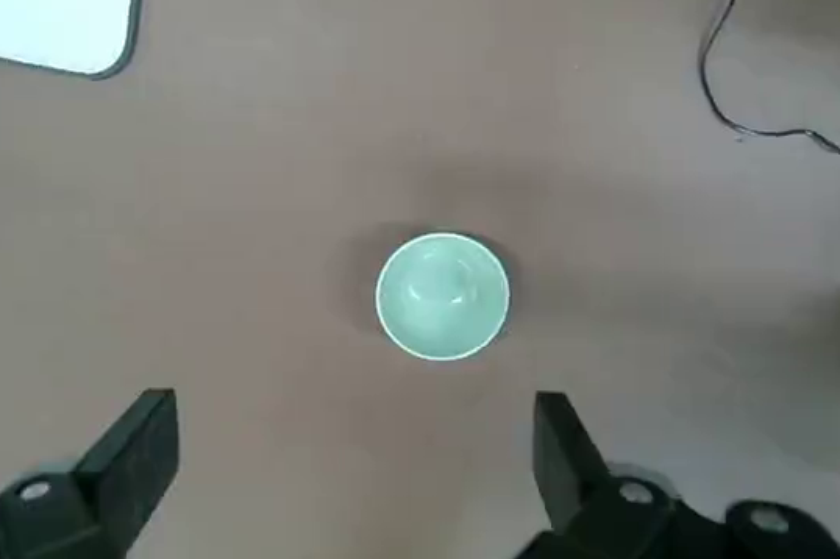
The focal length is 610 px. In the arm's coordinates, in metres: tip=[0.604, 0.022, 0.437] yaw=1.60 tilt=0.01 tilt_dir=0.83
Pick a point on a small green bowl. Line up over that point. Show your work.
Small green bowl: at (442, 291)
Spot straight below the gripper: (388, 198)
Gap right in the picture ~ 0.051 m
Gap up in the picture ~ -0.089 m
Picture right, in the arm's axes = (cos(yaw), sin(yaw)) = (cos(1.60), sin(1.60)) = (-0.029, 1.000)
Picture up, in the arm's axes = (-sin(yaw), cos(yaw)) = (-1.000, -0.029)
Move = gap right * picture right + gap up * picture up = 0.051 * (-0.029, 1.000) + (-0.089) * (-1.000, -0.029) = (0.088, 0.054) m
Target = tip + move = (0.604, 0.022) + (0.088, 0.054) = (0.692, 0.076) m
Distance to move = sqrt(0.088**2 + 0.054**2) = 0.103 m
Lined up before the move (within 0.02 m)? 0.103 >= 0.02, so no
